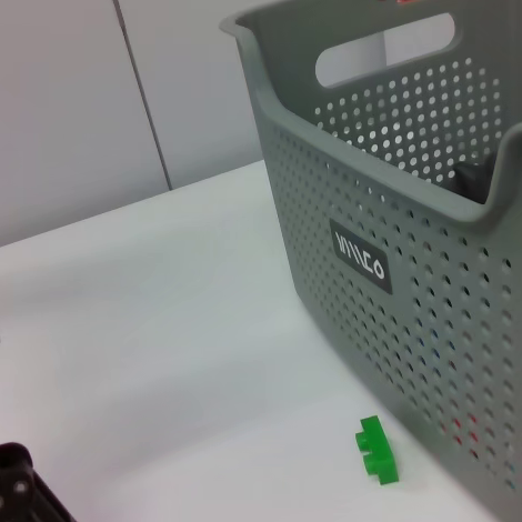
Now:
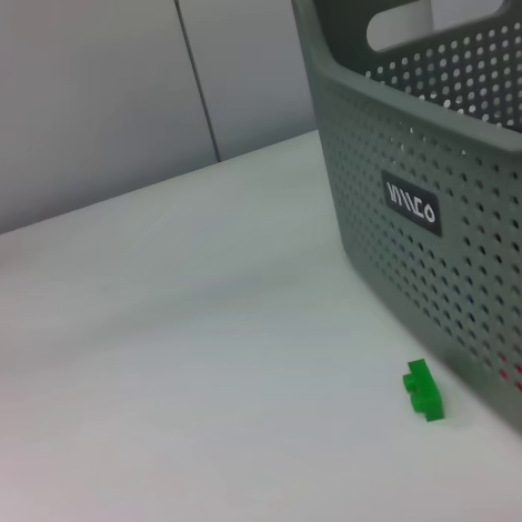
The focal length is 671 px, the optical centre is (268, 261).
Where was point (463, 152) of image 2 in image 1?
[411, 213]
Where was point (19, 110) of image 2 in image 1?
out of view
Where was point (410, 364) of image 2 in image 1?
[363, 422]
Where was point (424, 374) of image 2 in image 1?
[378, 434]
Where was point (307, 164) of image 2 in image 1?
[259, 196]
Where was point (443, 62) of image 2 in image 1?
[394, 98]
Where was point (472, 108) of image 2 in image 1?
[424, 143]
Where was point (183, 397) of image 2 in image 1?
[123, 458]
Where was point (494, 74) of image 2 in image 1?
[445, 110]
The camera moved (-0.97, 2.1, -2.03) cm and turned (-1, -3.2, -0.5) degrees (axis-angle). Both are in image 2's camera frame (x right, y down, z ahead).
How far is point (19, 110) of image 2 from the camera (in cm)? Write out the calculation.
Match in image 1: out of view, so can't triangulate
Depth by eye ≈ 66.5 cm
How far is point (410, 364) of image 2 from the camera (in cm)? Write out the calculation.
Match in image 1: (363, 422)
Lens distortion: small
With the camera's turn undone = (363, 422) rotated by (1, 3.2, 0.5) degrees = (400, 412)
Parallax in y = 412 − 364 = 48 px
Pixels from centre = 412 − 261 = 151 px
Depth = (focal length × move down − pixels from centre × move ahead) / parallax = (671 × 2.1 − 151 × (-2.03)) / 48 = (1409.1 − (-306.53)) / 48 = 1715.63 / 48 = 35.7 cm
